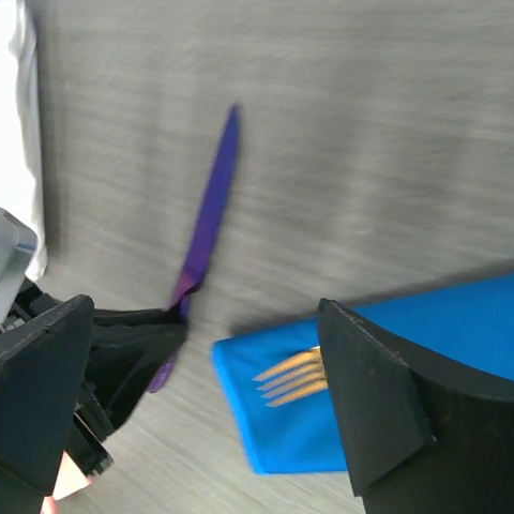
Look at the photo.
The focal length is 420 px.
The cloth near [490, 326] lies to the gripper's right.
